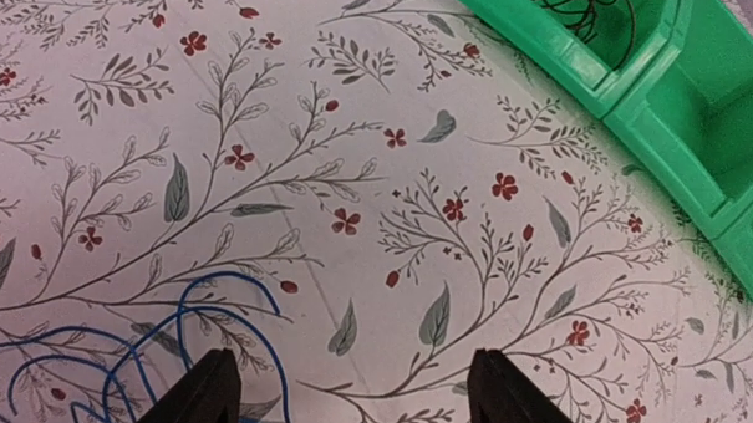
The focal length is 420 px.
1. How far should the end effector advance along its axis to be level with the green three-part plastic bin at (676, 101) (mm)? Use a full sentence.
To be level with the green three-part plastic bin at (676, 101), the gripper must still advance 221 mm.
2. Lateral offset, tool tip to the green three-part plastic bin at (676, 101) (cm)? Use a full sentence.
Relative to the jaws, the side-to-side position of the green three-part plastic bin at (676, 101) is 27.6 cm to the right.
